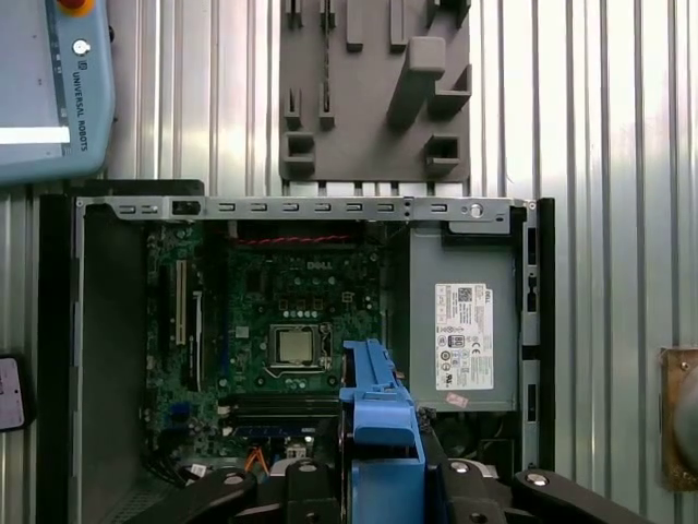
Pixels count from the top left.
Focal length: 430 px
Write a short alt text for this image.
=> Overhead view of a robot gripper working over an opened desktop PC.
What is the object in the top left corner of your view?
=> A Universal Robots teach pendant
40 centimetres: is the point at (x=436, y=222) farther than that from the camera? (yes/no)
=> no
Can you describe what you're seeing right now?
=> I'm looking down into an open desktop computer case on a ridged metal surface, with a blue plastic part at my gripper and a grey fixture beyond the case.
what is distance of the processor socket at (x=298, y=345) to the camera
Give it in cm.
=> 44.7 centimetres
